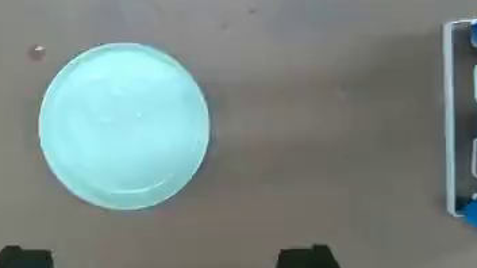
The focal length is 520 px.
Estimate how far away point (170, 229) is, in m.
0.607
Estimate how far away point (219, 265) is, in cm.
61.5
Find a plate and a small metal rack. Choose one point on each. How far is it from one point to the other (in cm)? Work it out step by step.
Plate: at (126, 125), depth ≈ 58.4 cm
Small metal rack: at (461, 114), depth ≈ 59.4 cm
Difference across the image ≈ 38.1 cm
Depth difference = 59.4 - 58.4 = 1.0 cm
Total distance = sqrt(difference across the image^2 + depth difference^2) = sqrt(38.1^2 + 1.0^2) = 38.1 cm
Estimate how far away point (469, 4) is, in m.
0.582
